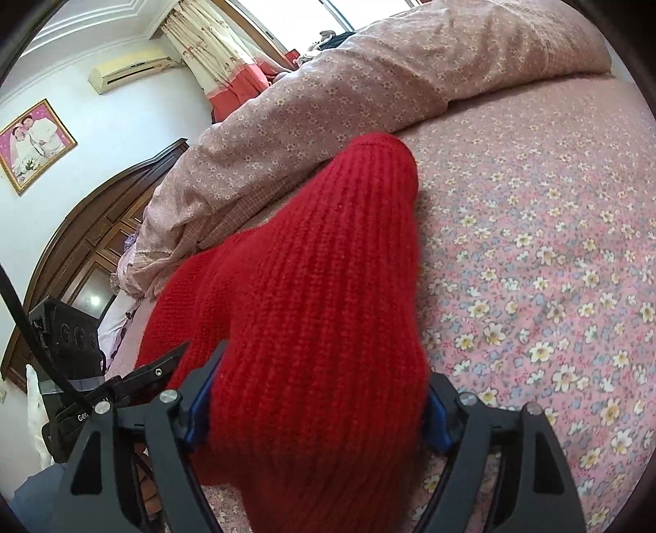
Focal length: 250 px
camera depth of the spot at (220,388) (cm) = 7.5
nearest to cam (the spot at (392,205)|the spot at (187,124)) = spot at (392,205)
the spot at (429,176) camera depth (cm) = 19.6
the spot at (135,179) z-depth (cm) = 128.9
